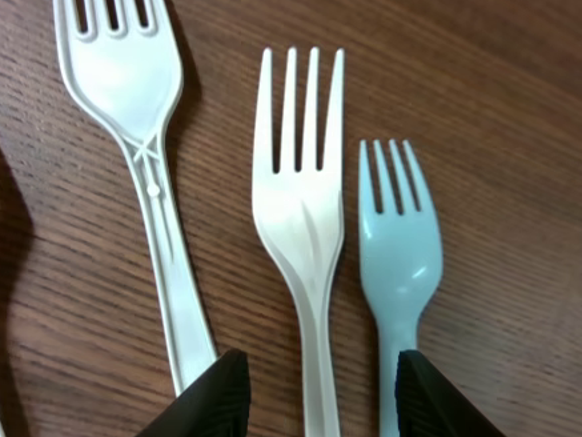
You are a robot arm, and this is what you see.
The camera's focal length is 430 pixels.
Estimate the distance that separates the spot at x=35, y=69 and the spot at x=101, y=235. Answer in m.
0.046m
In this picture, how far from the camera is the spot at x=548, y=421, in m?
0.146m
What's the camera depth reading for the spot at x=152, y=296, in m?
0.122m
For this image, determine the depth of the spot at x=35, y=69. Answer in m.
0.117m
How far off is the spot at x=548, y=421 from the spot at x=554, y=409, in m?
0.005m
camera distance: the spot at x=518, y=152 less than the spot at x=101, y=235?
no
